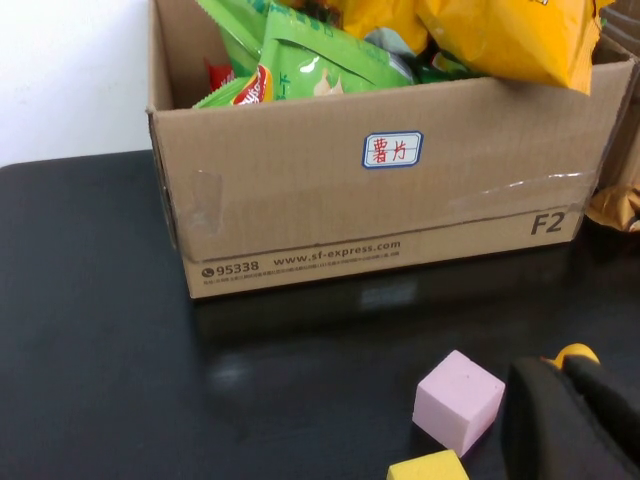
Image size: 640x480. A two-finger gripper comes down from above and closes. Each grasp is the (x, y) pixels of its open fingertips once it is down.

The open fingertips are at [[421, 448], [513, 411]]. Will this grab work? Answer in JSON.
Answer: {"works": true}

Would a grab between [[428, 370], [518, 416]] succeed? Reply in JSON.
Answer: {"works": true}

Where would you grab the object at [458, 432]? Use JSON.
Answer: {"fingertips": [[412, 374], [506, 453]]}

